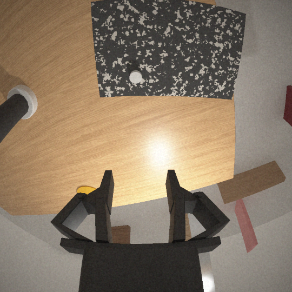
Query: how much further does the gripper need to advance to be level with the cap seen at <135, 77>
1: 38 centimeters 2: 23 centimeters
Result: 2
